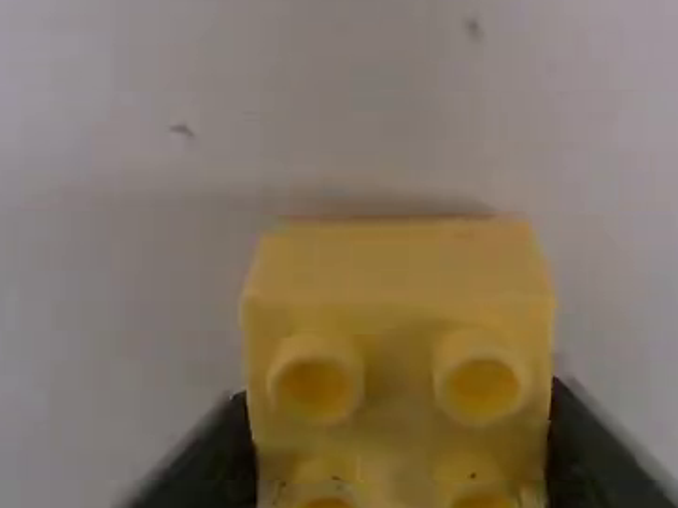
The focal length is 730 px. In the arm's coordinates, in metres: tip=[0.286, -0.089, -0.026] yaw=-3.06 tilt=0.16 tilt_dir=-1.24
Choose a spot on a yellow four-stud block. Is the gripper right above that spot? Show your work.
Yellow four-stud block: pixel (398, 340)
Going straight down, the gripper lands at: (399, 423)
Gap right in the picture ≈ 0.000 m
Gap up in the picture ≈ 0.022 m
Picture right, in the arm's axes = (cos(yaw), sin(yaw)) = (cos(-3.06), sin(-3.06)) = (-0.997, -0.082)
Picture up, in the arm's axes = (-sin(yaw), cos(yaw)) = (0.082, -0.997)
Move = gap right * picture right + gap up * picture up = 0.000 * (-0.997, -0.082) + 0.022 * (0.082, -0.997) = (0.002, -0.022) m
Target = tip + move = (0.286, -0.089) + (0.002, -0.022) = (0.288, -0.111) m
Distance to move = sqrt(0.002^2 + (-0.022)^2) = 0.022 m
Lined up (within 0.02 m)? 0.022 >= 0.02, so no
